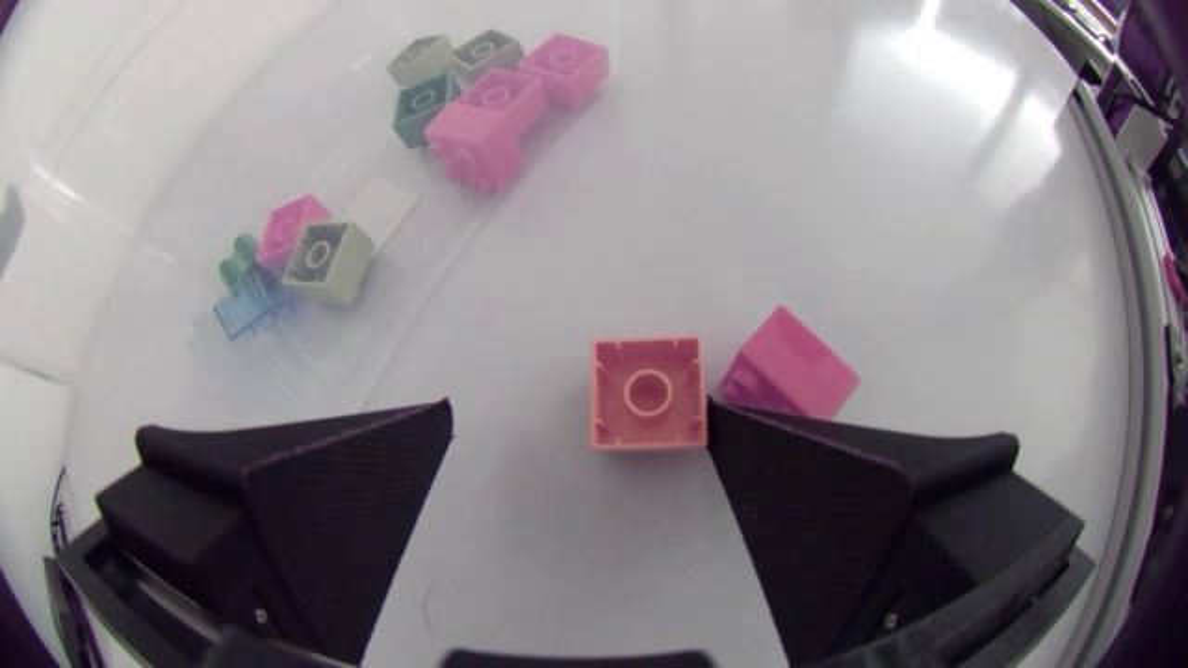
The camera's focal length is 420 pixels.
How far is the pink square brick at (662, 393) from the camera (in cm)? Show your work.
Actual size ≈ 3.1 cm
Endpoints: (591, 396), (702, 392)
Size in the image = √((702 - 591)² + (396 - 392)²) = 111 px
Depth = focal length × actual size / size in the image = 420 × 3.1 / 111 = 11.7 cm
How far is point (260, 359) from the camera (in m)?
0.170
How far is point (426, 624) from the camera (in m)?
0.110
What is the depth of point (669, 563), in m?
0.109
